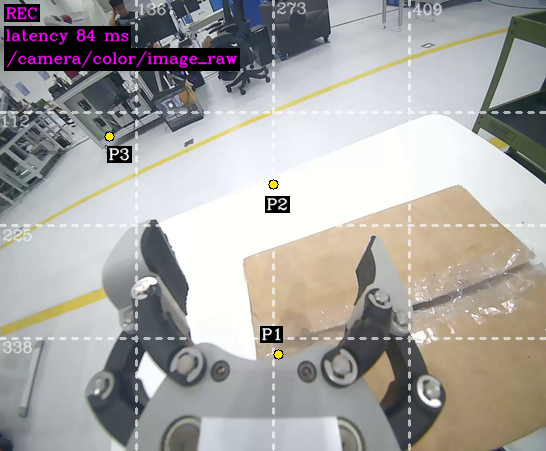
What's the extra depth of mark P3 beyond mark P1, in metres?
Seen from the camera, mark P3 lies further off than mark P1 by about 2.60m.
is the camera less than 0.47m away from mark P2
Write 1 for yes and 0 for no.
0
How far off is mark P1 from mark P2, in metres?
Straight-line distance, mark P2 to mark P1: 0.47m.
